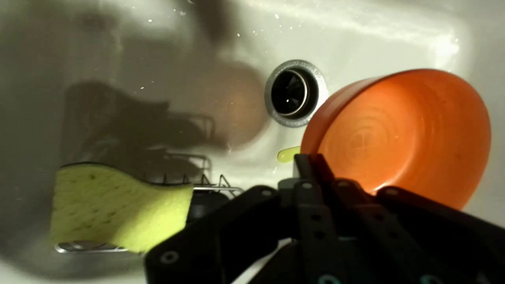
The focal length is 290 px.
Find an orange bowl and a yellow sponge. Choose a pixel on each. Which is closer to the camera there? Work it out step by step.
Orange bowl: at (399, 130), depth ≈ 21.5 cm
Yellow sponge: at (120, 211), depth ≈ 26.3 cm
Depths: 21.5 < 26.3
Closer: orange bowl
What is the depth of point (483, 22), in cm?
48.3
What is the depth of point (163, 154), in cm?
42.8
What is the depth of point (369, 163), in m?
0.222
